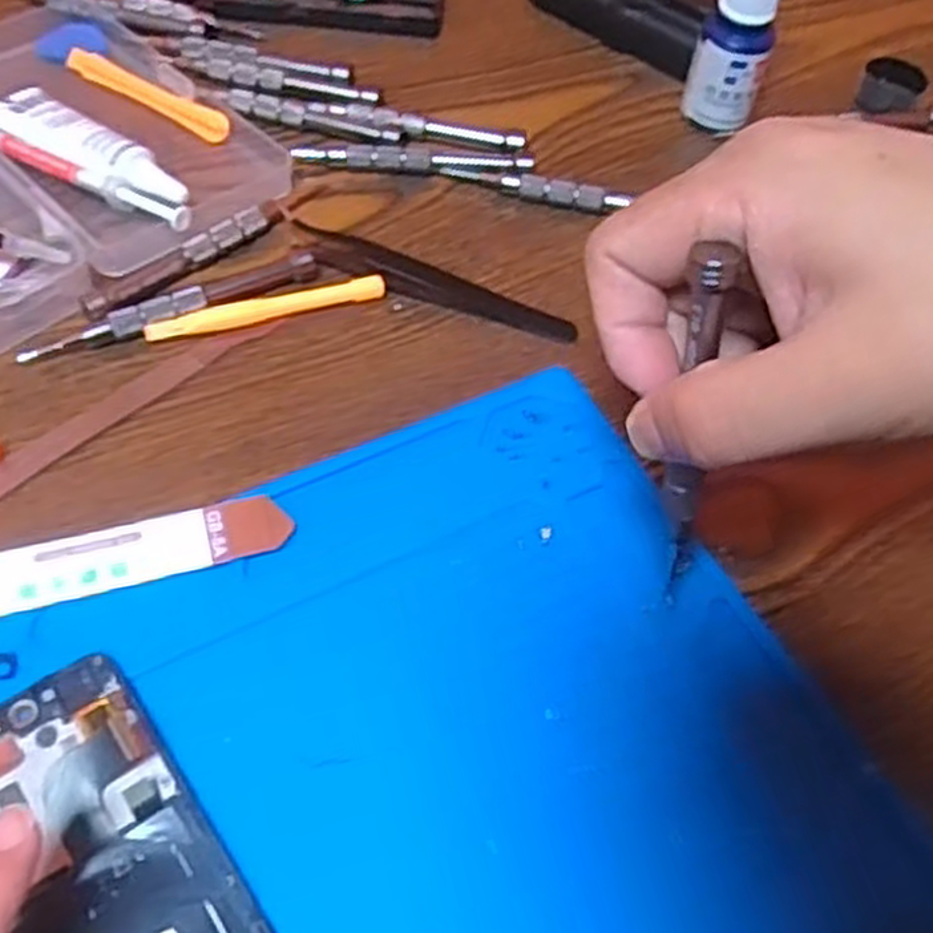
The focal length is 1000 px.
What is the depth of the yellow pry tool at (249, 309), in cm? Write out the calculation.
Edge pixels: (144, 335), (385, 286)
Physical size across the line of sight ~ 8.7 cm
Apparent size = sqrt((385 - 144)**2 + (335 - 286)**2) = 246 px
Depth = focal length * physical size / apparent size = 1000 * 8.7 / 246 = 35.4 cm
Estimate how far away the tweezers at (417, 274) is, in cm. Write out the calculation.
Edge pixels: (292, 225), (578, 337)
Physical size across the line of sight ~ 11.1 cm
Apparent size = sqrt((578 - 292)**2 + (337 - 225)**2) = 307 px
Depth = focal length * physical size / apparent size = 1000 * 11.1 / 307 = 36.2 cm
